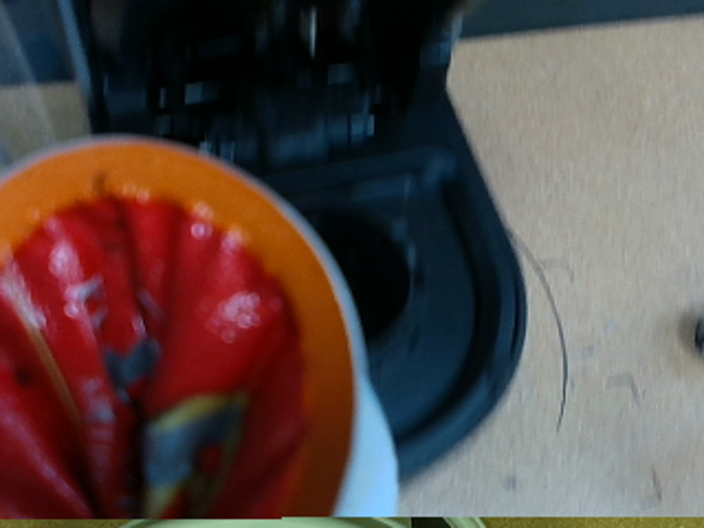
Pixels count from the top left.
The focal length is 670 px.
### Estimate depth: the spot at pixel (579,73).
63.3 cm

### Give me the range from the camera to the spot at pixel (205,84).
21.4 cm

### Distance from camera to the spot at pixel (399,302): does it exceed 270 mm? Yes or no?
No

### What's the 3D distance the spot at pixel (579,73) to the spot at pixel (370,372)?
52.4 cm

